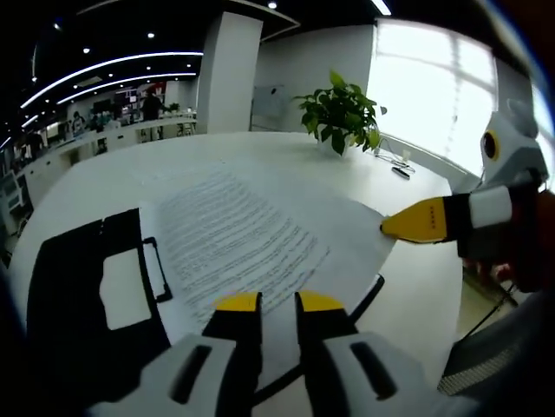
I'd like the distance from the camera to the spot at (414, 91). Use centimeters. ~135.7 centimeters
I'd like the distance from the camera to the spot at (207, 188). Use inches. ~12.4 inches
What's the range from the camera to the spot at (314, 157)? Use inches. ~25.6 inches
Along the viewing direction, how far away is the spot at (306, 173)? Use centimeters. ~48.4 centimeters
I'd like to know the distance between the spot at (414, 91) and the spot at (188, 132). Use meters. ~4.534 meters
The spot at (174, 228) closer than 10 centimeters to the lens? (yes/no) no
